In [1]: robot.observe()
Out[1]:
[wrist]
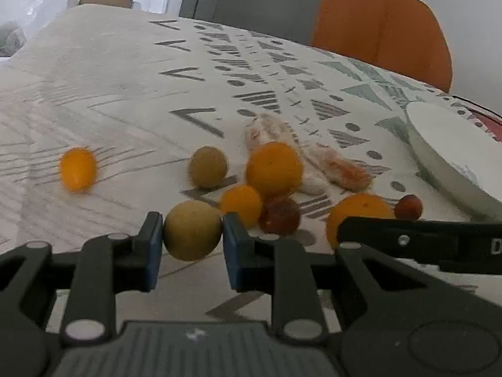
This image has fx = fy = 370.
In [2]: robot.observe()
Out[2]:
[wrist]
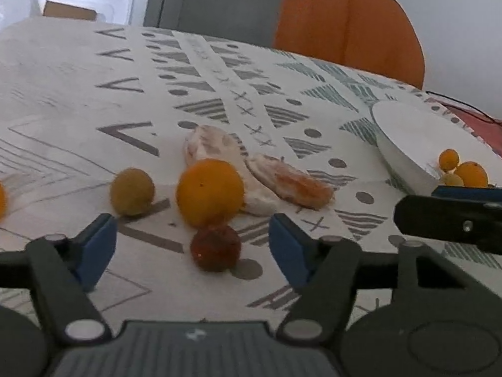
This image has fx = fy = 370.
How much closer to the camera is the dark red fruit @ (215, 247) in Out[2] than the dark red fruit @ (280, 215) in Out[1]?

3.2 cm

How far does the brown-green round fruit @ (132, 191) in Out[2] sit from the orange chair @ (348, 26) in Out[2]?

85.5 cm

